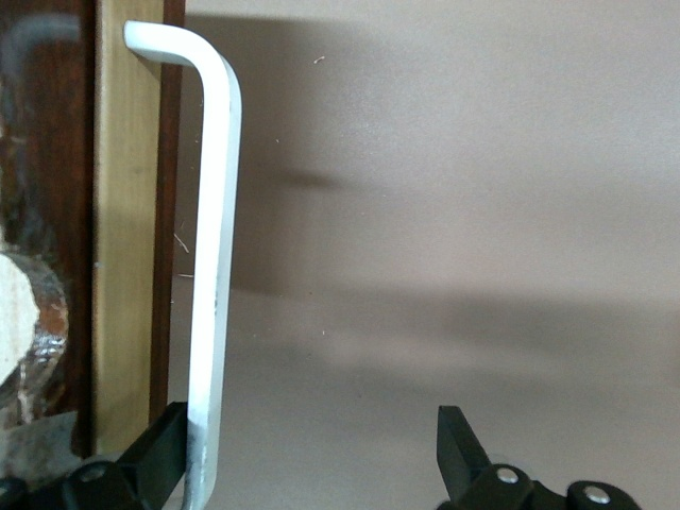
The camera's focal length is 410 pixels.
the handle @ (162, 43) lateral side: Left
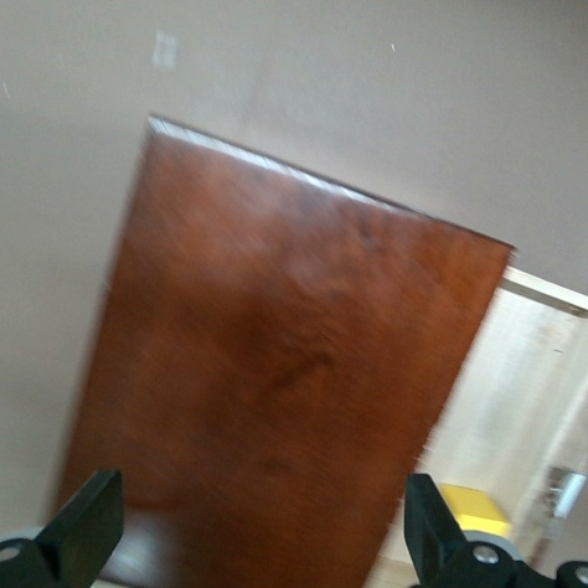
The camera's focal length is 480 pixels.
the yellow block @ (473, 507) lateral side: Right
